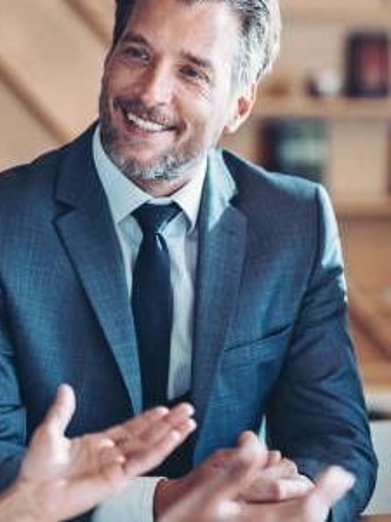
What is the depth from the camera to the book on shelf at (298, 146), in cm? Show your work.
Edges: (259, 149), (328, 149)
Actual span across the view: about 25.7 cm
Apparent span = 328 - 259 = 69 px
Focal length: about 1360 px
Depth = focal length * actual span / apparent span = 1360 * 25.7 / 69 = 506.6 cm
